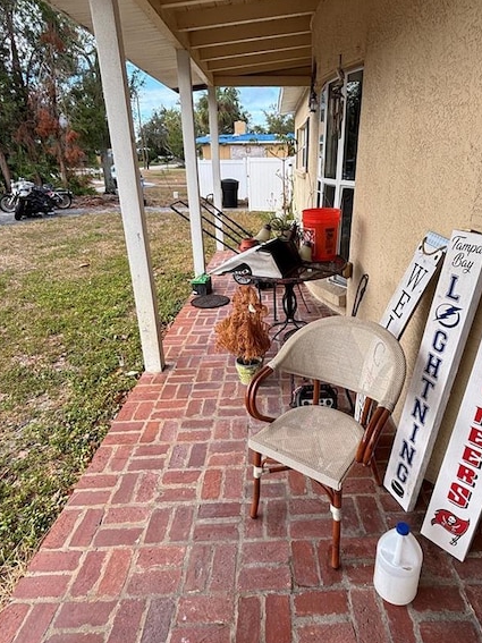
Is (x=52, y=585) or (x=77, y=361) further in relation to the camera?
(x=77, y=361)

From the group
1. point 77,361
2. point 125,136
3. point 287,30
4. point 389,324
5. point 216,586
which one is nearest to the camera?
point 216,586

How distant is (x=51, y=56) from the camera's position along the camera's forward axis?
16.6m

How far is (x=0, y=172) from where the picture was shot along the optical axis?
1581 cm

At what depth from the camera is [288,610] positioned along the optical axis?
63.0 inches

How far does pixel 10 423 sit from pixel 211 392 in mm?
1470

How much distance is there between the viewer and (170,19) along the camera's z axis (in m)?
3.86

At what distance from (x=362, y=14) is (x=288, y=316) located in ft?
8.29

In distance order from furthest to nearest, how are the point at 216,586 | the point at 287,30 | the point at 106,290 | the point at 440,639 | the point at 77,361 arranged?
the point at 106,290
the point at 287,30
the point at 77,361
the point at 216,586
the point at 440,639

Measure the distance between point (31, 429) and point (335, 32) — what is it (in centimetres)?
430

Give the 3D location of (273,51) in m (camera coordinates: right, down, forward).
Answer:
(0.49, -3.73, 5.63)

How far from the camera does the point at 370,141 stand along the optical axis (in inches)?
121

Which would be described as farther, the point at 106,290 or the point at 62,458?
the point at 106,290

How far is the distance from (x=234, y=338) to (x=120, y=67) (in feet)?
6.22

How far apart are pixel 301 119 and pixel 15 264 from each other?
246 inches

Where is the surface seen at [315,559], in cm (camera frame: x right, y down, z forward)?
(36, 111, 179)

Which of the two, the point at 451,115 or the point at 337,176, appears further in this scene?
the point at 337,176

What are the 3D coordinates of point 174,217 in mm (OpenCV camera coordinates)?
(-1927, -3108, 12334)

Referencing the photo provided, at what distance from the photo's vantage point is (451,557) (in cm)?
176

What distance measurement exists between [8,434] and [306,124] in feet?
20.9

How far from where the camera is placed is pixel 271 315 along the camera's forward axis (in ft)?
14.9

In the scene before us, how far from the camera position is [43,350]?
4220 millimetres

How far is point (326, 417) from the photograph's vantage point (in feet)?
6.60
